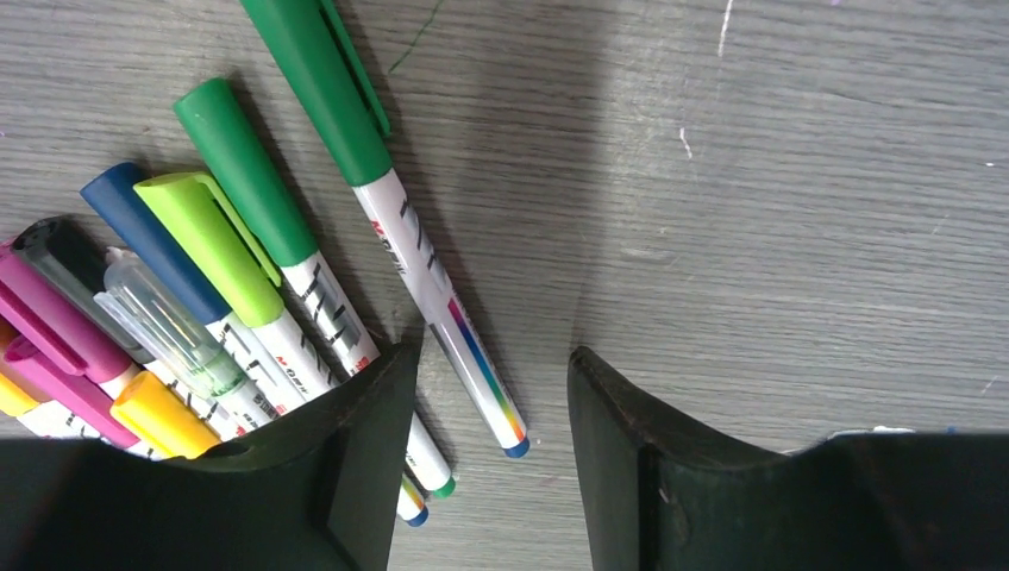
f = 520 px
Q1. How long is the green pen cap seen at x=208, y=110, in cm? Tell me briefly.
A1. It's 4.1 cm long.

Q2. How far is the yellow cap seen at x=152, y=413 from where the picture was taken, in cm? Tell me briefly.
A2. It's roughly 14.3 cm from the lens.

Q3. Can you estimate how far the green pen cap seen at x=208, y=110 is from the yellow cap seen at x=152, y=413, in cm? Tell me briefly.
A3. Approximately 9.1 cm.

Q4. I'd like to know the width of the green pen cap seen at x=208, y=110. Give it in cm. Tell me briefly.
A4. Close to 1.2 cm.

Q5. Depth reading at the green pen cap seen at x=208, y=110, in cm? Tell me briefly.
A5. About 10.1 cm.

